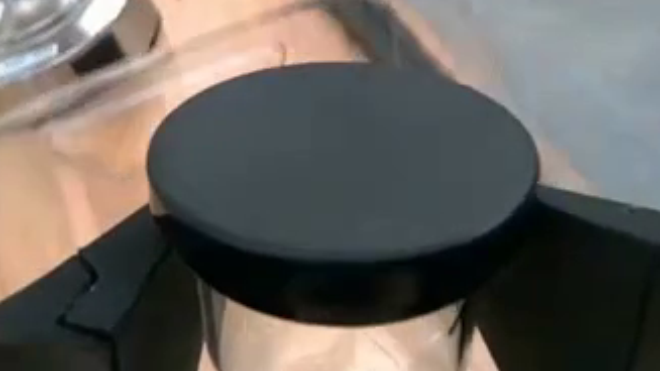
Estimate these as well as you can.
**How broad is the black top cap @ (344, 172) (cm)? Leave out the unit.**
4.4

